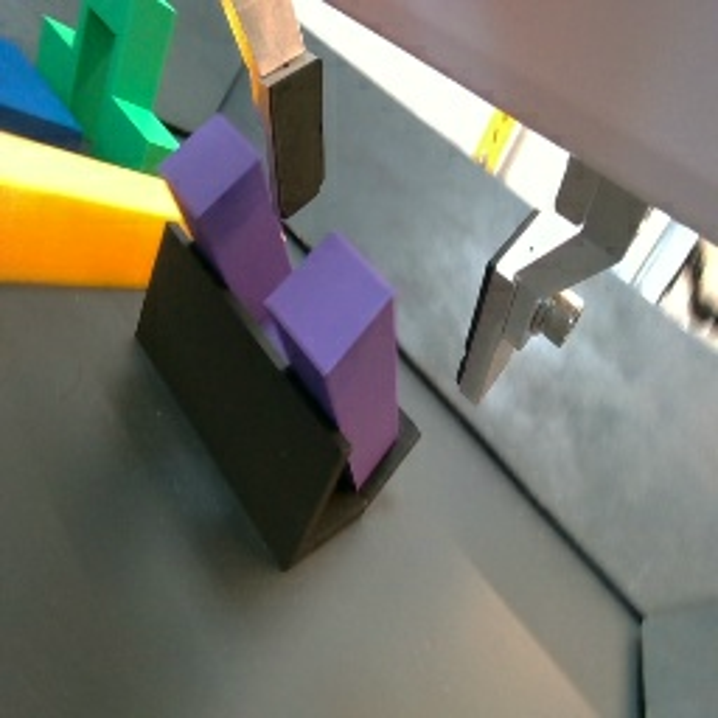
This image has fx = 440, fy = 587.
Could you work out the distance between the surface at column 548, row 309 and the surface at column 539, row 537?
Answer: approx 251mm
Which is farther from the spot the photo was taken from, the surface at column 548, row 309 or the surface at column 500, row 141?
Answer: The surface at column 500, row 141 is the more distant one.
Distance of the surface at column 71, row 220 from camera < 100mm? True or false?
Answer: False
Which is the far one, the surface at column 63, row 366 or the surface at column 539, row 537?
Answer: I think the surface at column 539, row 537.
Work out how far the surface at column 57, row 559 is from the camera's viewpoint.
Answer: The camera is 129mm from the surface at column 57, row 559.
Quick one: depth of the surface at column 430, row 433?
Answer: Approximately 328mm.
